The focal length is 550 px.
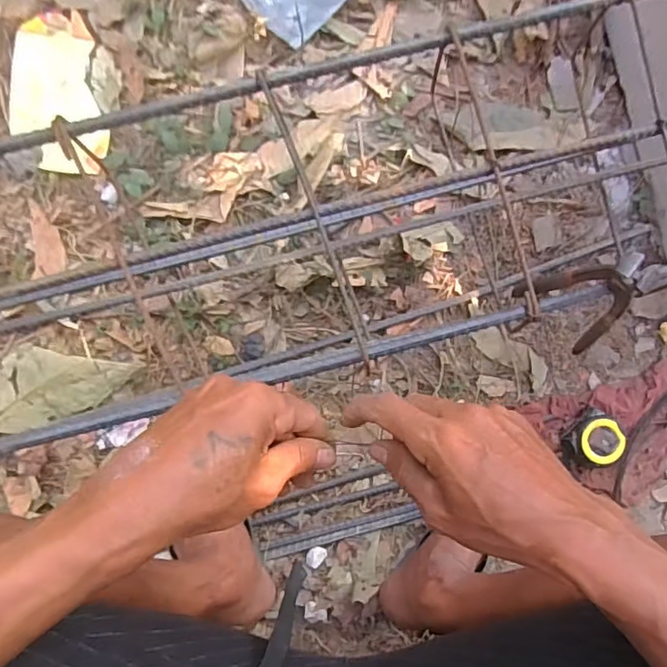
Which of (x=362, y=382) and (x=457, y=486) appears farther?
(x=362, y=382)

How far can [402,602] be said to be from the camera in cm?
59.0

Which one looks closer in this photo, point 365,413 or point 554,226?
point 365,413

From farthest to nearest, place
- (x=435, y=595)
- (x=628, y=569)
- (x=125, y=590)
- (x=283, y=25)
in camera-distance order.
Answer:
(x=283, y=25)
(x=435, y=595)
(x=125, y=590)
(x=628, y=569)

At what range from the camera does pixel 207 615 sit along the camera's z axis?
1.774ft

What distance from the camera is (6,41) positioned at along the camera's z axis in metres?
0.760

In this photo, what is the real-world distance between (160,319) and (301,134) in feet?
0.933

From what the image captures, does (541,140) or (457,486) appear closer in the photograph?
(457,486)

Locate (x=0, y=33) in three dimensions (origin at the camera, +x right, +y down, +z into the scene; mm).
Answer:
(-367, -326, 760)

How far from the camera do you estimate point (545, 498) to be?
0.289 meters

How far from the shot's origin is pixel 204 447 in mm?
300

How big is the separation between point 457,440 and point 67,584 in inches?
8.27

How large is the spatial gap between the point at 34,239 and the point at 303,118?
34.8 cm

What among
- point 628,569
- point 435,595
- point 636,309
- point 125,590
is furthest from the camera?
point 636,309

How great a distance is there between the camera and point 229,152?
0.740 metres

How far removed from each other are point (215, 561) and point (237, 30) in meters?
0.624

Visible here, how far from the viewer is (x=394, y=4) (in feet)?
2.495

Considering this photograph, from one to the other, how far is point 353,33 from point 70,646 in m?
0.738

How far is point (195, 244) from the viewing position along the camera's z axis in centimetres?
46.6

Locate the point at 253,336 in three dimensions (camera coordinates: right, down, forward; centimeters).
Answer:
(-9.3, 1.3, 72.1)

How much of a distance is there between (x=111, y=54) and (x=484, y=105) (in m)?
0.453

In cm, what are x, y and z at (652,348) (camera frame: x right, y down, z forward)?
(42.9, 2.3, 69.1)

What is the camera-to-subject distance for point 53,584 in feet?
0.859
